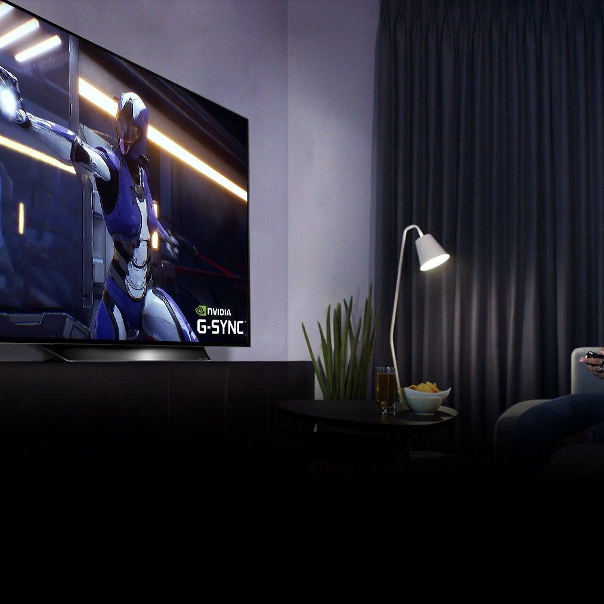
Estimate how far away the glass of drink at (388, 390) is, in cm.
200.0
